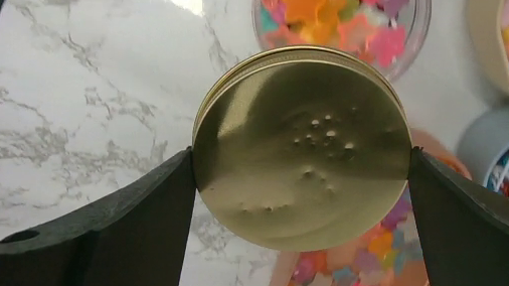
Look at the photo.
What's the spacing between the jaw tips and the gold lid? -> approximately 0.5 inches
